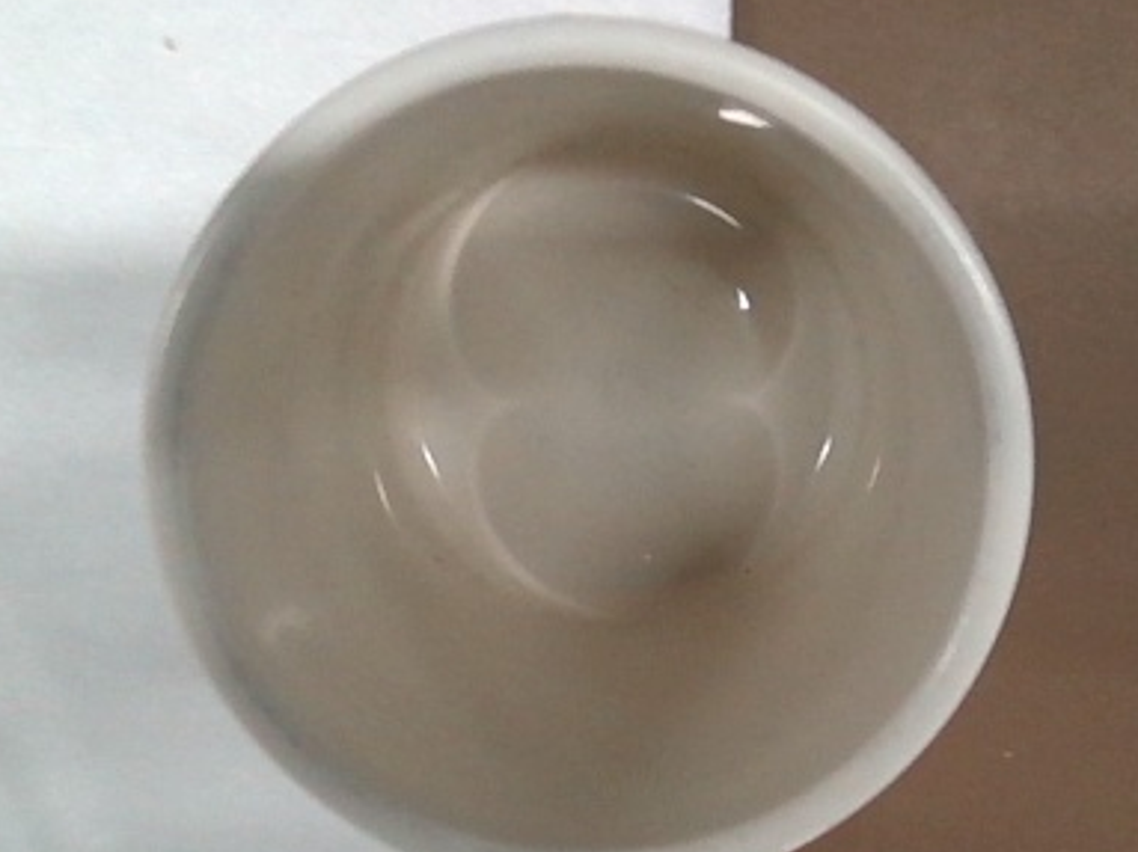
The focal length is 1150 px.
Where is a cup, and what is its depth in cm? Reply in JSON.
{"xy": [589, 402], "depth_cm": 20.3}
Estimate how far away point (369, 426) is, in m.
0.187
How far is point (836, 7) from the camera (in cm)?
30.4
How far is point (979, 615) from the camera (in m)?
0.129
